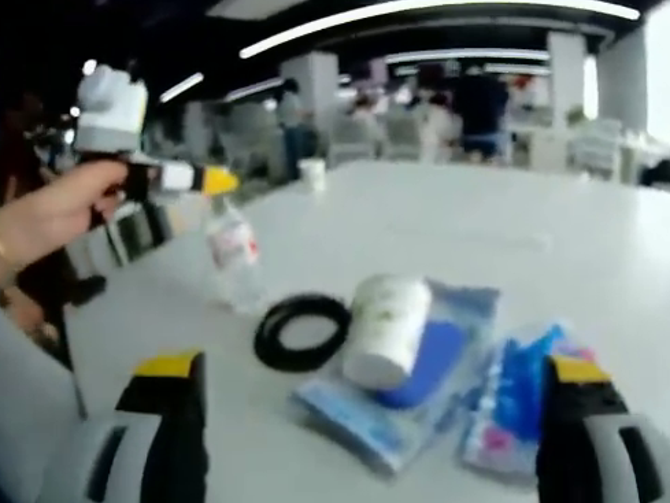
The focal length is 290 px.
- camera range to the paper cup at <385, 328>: 208 millimetres.
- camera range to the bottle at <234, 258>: 328 millimetres.
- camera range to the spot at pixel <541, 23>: 2724 millimetres.
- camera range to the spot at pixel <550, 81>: 3393 millimetres.
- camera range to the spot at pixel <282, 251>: 507 millimetres.
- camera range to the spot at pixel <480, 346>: 248 millimetres.
